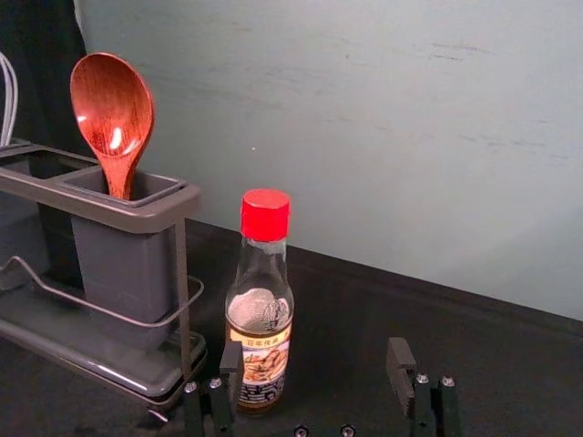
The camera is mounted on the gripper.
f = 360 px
<question>Range to the surface at <456, 264>, in cm?</question>
<answer>75.6 cm</answer>
<question>Range to the surface at <130, 116>, in cm?</question>
<answer>24.7 cm</answer>
<question>Range to the surface at <138, 54>, in cm?</question>
<answer>80.1 cm</answer>
<question>Range to the surface at <540, 197>, in cm?</question>
<answer>65.2 cm</answer>
<question>Range to the surface at <301, 13>, in cm?</question>
<answer>66.0 cm</answer>
